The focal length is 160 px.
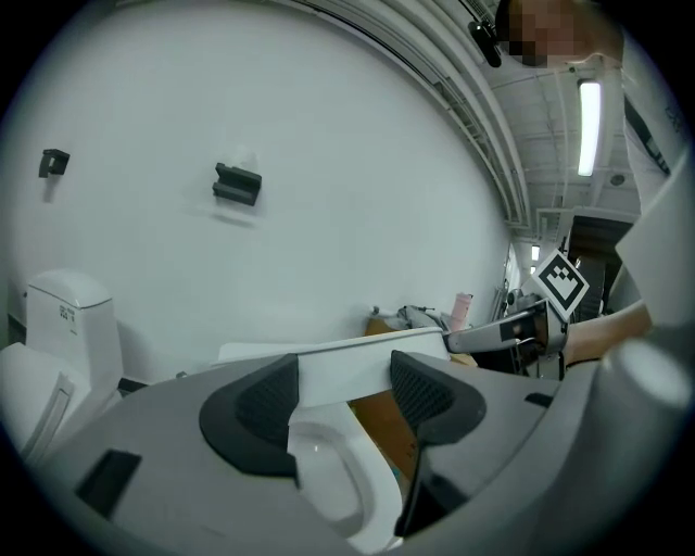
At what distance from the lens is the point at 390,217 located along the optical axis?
91.6cm

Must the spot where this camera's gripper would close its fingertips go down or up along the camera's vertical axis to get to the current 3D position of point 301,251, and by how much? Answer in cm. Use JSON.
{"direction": "up", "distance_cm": 16.1}

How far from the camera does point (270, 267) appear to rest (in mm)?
655

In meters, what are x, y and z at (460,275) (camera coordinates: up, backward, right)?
(0.005, -1.511, 1.202)

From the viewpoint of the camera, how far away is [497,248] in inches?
87.20

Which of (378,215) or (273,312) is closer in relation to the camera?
(273,312)

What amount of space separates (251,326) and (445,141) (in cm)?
203.2

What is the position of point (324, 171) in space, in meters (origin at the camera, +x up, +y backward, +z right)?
(0.490, -0.685, -0.103)

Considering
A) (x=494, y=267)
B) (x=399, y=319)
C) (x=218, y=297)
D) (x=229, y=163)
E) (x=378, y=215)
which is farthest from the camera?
(x=494, y=267)

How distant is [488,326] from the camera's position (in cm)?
13.5

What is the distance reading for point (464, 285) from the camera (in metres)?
1.60

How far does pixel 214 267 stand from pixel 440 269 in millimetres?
1504

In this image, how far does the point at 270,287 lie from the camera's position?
0.67 meters

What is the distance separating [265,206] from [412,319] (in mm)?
820

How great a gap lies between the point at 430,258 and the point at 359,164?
84.4 cm

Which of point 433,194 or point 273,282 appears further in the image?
point 433,194

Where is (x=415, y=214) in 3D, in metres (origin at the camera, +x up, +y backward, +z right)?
(0.414, -1.018, 0.466)

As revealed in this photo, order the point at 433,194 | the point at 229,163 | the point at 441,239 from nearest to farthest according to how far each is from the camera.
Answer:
1. the point at 229,163
2. the point at 433,194
3. the point at 441,239

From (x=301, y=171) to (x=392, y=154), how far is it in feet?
1.97

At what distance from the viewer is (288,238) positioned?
66.9cm

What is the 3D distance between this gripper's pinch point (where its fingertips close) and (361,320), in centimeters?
85.9

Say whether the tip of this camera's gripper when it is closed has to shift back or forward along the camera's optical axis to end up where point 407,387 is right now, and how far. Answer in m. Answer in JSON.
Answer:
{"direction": "back", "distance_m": 0.038}

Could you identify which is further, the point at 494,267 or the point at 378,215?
the point at 494,267

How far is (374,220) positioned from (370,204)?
90 millimetres

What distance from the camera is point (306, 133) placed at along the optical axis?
608mm

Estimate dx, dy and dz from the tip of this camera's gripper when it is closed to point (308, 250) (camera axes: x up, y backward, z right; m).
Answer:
(0.168, -0.612, -0.176)

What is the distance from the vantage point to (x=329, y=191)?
2.354ft
